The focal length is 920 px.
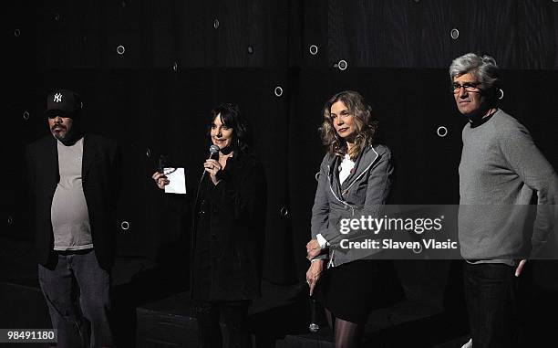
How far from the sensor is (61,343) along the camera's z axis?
555 cm

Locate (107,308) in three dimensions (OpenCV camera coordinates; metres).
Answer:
(-1.02, 0.80, 5.48)

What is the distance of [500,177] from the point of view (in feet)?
13.2

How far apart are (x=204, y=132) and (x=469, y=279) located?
351 centimetres

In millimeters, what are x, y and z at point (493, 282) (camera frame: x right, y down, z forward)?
(944, 477, 4039)

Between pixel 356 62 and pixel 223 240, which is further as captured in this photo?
pixel 356 62

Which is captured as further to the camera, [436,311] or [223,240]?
[436,311]

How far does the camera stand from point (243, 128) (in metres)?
4.94

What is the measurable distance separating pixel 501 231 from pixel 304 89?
3.00 meters

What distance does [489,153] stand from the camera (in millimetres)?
4012

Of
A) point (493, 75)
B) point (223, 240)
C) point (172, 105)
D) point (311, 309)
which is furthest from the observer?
point (172, 105)

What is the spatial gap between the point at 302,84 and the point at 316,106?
20cm

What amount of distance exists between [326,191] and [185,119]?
286 centimetres

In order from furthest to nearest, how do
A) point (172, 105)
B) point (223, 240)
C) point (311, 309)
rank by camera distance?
point (172, 105), point (311, 309), point (223, 240)

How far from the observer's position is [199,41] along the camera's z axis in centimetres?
718

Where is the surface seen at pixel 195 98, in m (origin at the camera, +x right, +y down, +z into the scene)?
(-0.66, -0.60, 7.30)

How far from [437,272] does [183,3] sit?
2.88 m

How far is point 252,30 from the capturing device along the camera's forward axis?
274 inches

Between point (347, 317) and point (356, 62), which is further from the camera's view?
point (356, 62)

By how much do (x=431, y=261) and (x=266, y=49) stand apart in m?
1.98

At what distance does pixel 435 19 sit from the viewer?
622 cm

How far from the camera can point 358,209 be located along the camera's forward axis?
180 inches

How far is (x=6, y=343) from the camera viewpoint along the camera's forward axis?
251 inches
